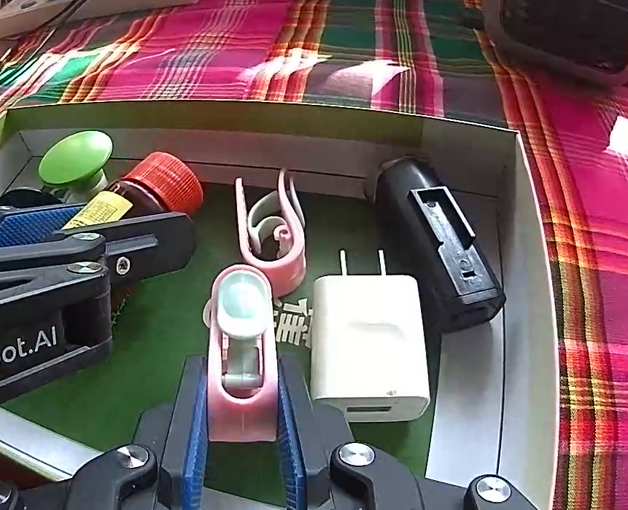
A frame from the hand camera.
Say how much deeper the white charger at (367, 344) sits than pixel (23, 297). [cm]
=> In this image, the white charger at (367, 344) is behind pixel (23, 297) by roughly 5.8 cm.
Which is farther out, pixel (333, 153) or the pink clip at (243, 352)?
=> Ranking pixel (333, 153) and the pink clip at (243, 352) by depth, the farther comes out as pixel (333, 153).
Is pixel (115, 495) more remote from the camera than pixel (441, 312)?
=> Nope.
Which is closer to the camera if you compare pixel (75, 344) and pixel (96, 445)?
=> Of pixel (75, 344) and pixel (96, 445), the one in front from the camera's view is pixel (75, 344).
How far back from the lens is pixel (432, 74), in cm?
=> The scene depth at pixel (432, 74) is 24.8 cm.
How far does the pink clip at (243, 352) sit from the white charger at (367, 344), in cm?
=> The white charger at (367, 344) and the pink clip at (243, 352) are 3.4 cm apart.
